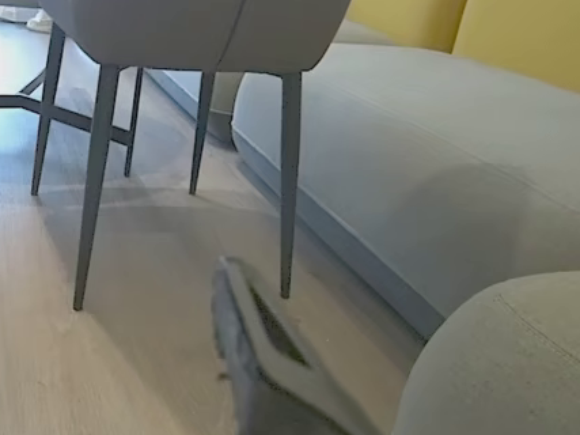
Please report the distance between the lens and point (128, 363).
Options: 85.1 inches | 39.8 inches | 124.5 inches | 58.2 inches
39.8 inches
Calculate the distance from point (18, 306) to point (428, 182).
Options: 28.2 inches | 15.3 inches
28.2 inches
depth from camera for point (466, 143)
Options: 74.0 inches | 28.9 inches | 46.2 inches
46.2 inches
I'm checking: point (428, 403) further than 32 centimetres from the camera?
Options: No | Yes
Yes
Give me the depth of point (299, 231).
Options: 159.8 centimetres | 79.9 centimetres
159.8 centimetres
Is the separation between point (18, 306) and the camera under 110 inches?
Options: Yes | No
Yes
